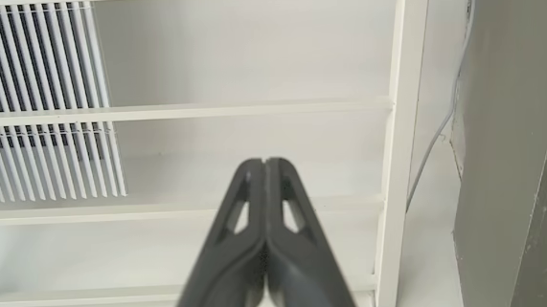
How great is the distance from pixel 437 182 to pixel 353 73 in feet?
1.038

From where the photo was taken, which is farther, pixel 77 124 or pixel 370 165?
pixel 370 165

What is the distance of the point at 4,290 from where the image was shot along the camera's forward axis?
3.205 feet

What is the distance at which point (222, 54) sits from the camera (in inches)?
39.37

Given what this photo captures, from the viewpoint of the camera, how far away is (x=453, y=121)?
106.6 cm

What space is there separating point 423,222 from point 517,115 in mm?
370

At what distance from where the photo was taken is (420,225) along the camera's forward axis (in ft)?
3.470

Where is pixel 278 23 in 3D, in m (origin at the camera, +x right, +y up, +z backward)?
(0.012, 0.276, -0.978)

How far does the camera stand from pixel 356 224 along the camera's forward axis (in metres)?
1.047

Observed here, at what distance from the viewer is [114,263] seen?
100.6 cm

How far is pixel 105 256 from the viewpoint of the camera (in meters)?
1.009

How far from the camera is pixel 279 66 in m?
1.018

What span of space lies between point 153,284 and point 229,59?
0.509m

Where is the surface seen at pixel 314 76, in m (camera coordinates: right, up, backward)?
(0.093, 0.171, -1.034)

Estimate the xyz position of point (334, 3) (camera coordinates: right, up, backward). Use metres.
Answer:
(0.129, 0.314, -0.966)

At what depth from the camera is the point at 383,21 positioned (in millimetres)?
982

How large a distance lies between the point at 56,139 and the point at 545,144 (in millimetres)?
796

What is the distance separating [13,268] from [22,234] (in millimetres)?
72

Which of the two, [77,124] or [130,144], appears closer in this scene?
[77,124]

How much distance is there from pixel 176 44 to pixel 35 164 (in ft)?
1.223
